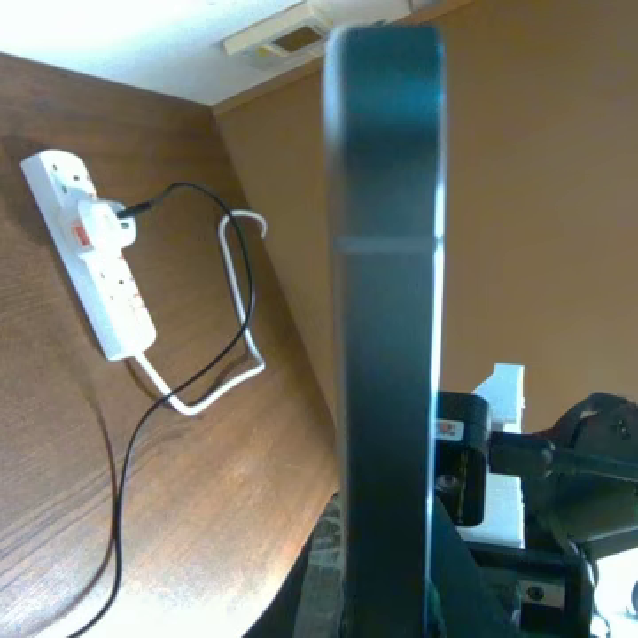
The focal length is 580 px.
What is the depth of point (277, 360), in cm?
91.3
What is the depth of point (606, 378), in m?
0.893
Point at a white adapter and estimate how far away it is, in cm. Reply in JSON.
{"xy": [93, 236], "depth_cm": 51.7}
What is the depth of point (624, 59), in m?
0.816
